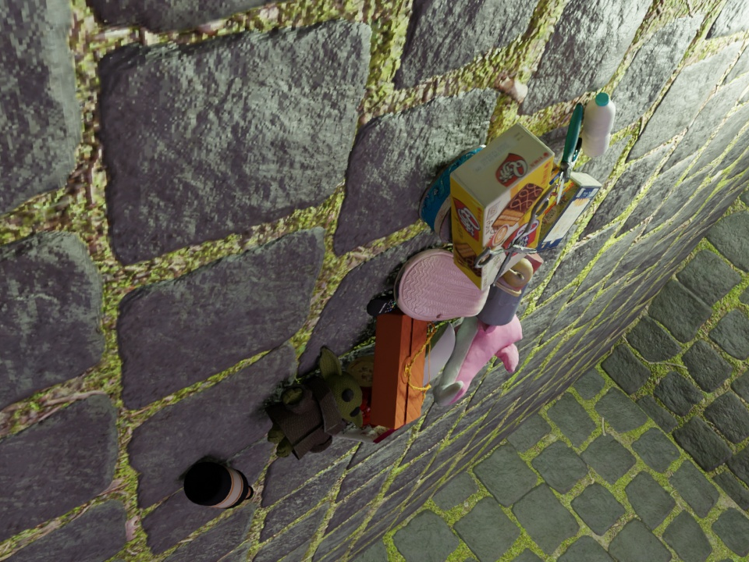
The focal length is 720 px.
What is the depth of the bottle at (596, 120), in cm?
107.2
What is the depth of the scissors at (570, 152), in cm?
102.7
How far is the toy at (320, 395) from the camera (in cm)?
105.0
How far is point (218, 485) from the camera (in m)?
1.05
